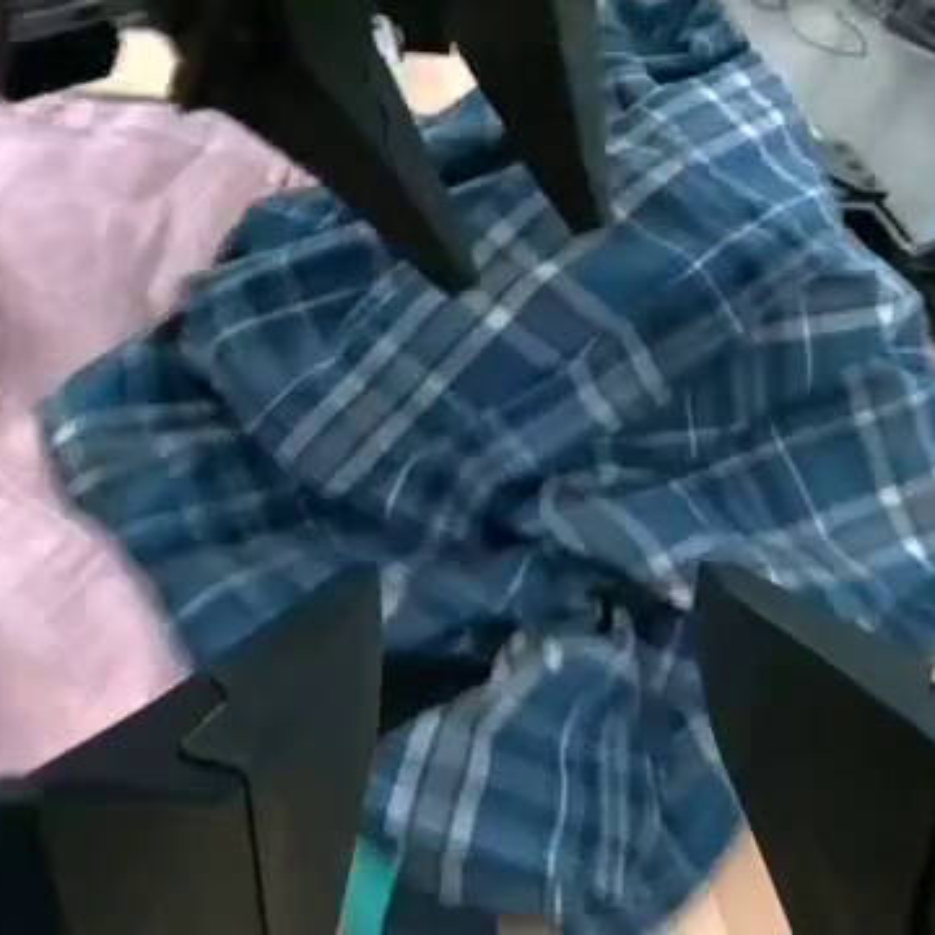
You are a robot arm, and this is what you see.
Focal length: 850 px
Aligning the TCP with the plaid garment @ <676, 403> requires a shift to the right.
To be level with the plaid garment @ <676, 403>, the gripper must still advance 5.4 inches.
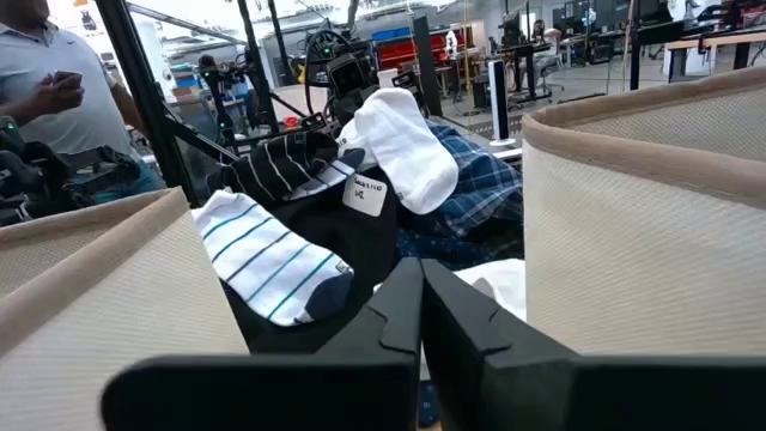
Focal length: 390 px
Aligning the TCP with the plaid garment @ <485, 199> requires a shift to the right.
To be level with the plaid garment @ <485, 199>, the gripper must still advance 11.9 inches.
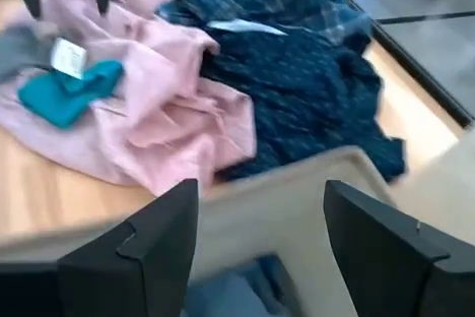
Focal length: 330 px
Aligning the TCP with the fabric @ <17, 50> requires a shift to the left.
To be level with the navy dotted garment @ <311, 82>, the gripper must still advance 11.8 inches.
